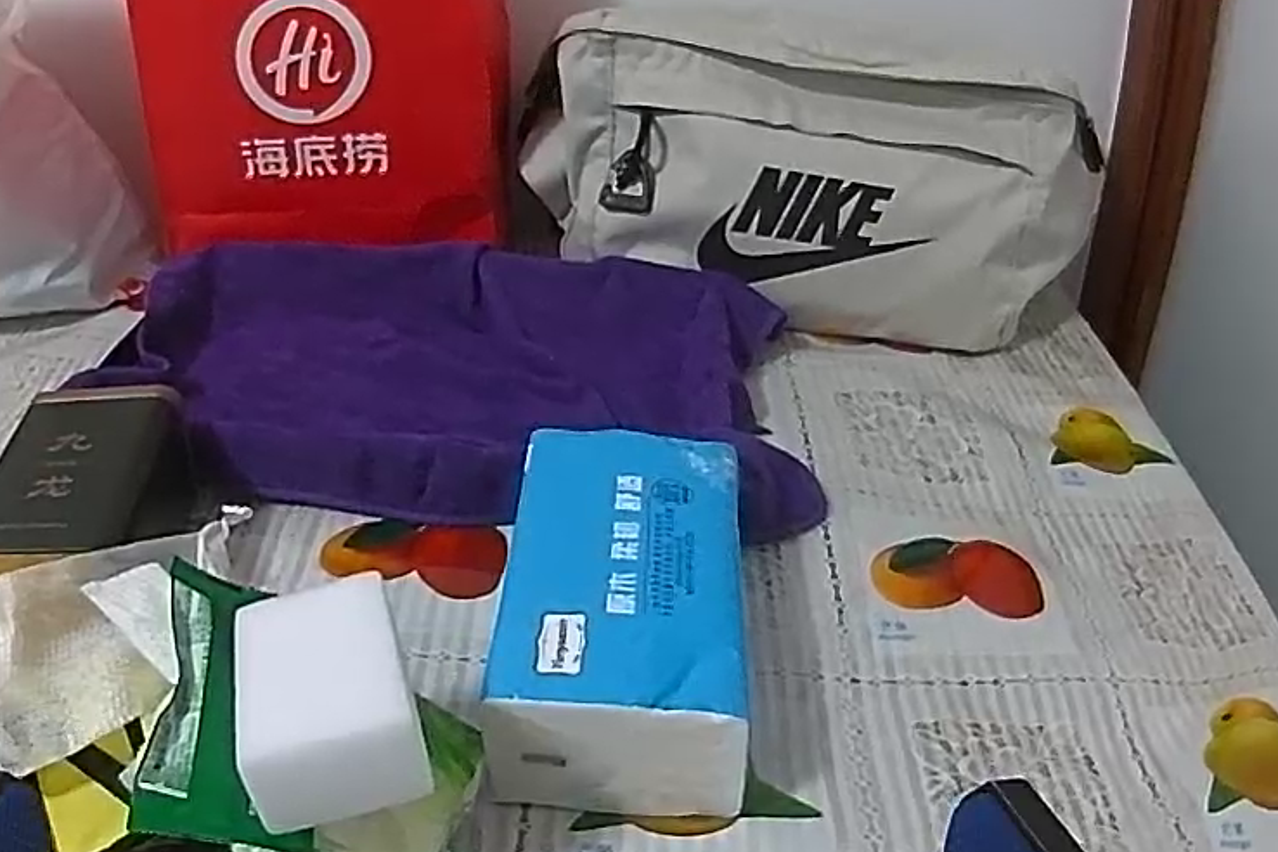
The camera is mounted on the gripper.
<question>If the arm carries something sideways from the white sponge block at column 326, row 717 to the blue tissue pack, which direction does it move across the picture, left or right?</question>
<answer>right</answer>
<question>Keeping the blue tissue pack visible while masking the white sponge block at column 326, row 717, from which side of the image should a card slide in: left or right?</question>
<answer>left</answer>
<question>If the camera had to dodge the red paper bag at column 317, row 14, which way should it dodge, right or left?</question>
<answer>right</answer>
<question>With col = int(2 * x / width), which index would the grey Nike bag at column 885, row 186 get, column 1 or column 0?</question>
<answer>column 1</answer>
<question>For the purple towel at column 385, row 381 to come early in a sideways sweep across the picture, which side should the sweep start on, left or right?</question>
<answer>left</answer>
